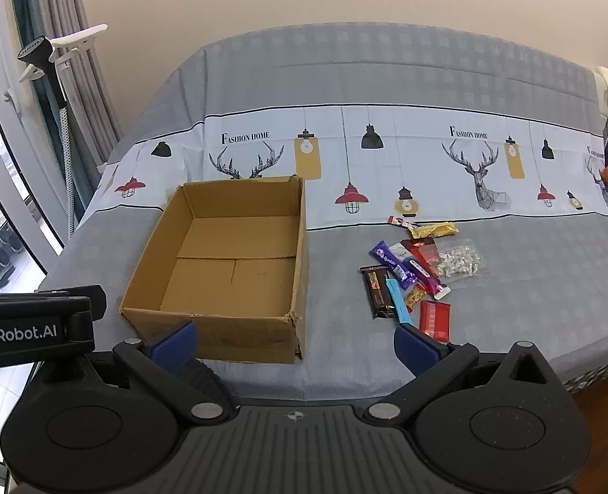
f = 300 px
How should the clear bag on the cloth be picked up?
Gently, by pinching its edge.
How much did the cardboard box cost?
Can't tell from the photo.
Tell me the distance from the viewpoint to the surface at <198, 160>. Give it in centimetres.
Approx. 72.3 cm
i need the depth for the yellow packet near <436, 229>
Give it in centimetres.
Approx. 63.3 cm
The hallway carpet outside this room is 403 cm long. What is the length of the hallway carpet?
The hallway carpet is 403 cm long.
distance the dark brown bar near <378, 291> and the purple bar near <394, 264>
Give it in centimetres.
Approx. 6.9 cm
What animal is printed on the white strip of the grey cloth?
The white strip shows a deer with large antlers.
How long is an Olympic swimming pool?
An Olympic swimming pool is 50 metres long.
